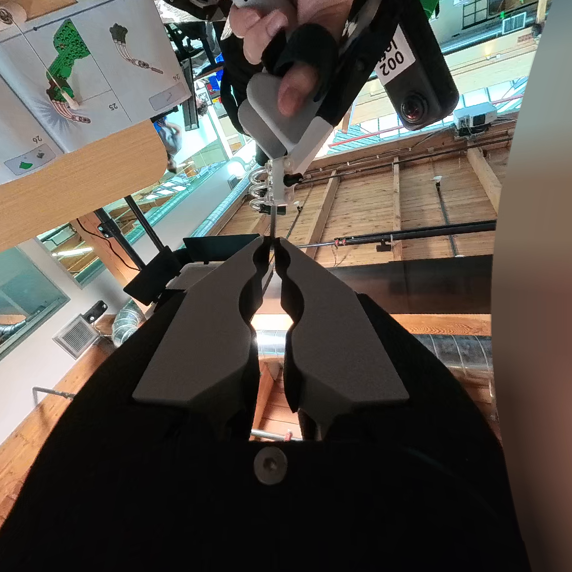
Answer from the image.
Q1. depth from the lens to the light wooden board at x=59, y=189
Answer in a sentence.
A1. The light wooden board at x=59, y=189 sits 39.0 centimetres from the camera.

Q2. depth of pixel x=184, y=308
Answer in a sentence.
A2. Pixel x=184, y=308 sits 8.9 centimetres from the camera.

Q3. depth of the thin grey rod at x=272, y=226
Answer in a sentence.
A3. The thin grey rod at x=272, y=226 sits 15.1 centimetres from the camera.

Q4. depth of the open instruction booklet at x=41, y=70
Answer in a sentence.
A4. The open instruction booklet at x=41, y=70 sits 29.9 centimetres from the camera.

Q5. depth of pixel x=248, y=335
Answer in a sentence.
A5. Pixel x=248, y=335 sits 8.1 centimetres from the camera.

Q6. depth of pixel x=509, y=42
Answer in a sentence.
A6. Pixel x=509, y=42 sits 470.4 centimetres from the camera.

